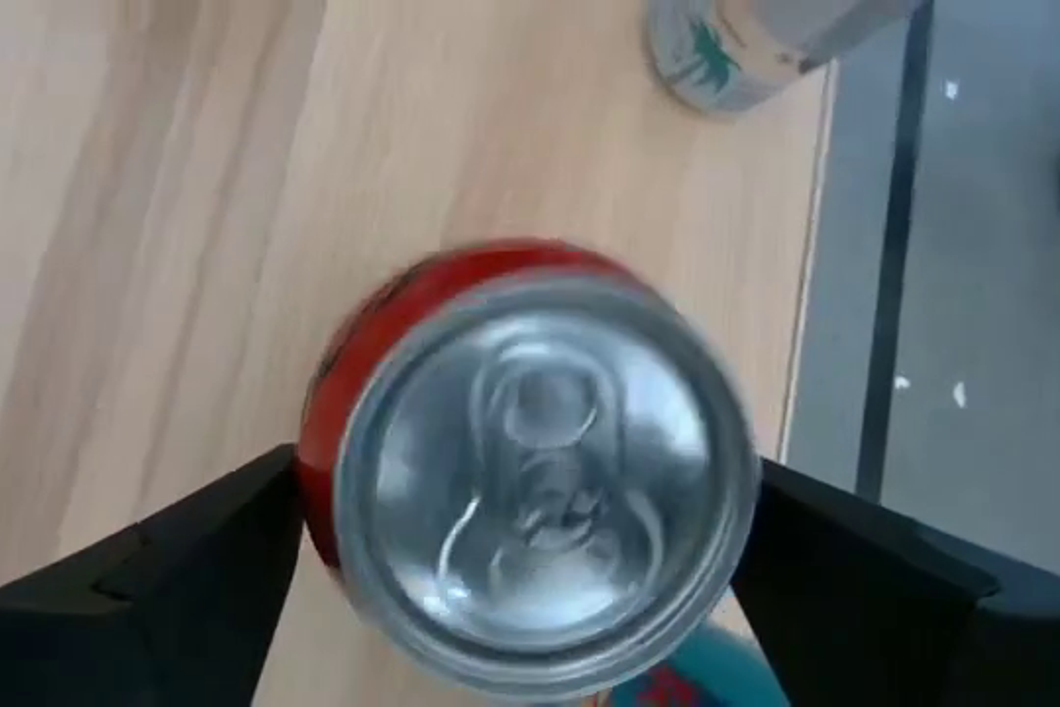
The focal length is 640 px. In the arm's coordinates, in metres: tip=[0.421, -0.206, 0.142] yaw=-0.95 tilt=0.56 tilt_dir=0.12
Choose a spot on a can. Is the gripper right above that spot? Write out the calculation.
Can: pixel (530, 470)
Where the gripper would land: (511, 466)
Gap right in the picture ≈ -0.008 m (measured in the arm's xy plane; from this camera angle, the point appears right of the landing spot)
Gap up in the picture ≈ 0.001 m
Picture right, in the arm's axes = (cos(yaw), sin(yaw)) = (cos(-0.95), sin(-0.95)) = (0.582, -0.813)
Picture up, in the arm's axes = (-sin(yaw), cos(yaw)) = (0.813, 0.582)
Move = gap right × picture right + gap up × picture up = -0.008 × (0.582, -0.813) + 0.001 × (0.813, 0.582) = (-0.004, 0.007) m
New position = tip + move = (0.421, -0.206) + (-0.004, 0.007) = (0.417, -0.199) m
Distance to move = √((-0.004)² + 0.007²) = 0.008 m
Lined up (within 0.02 m)? 0.008 < 0.02, so yes
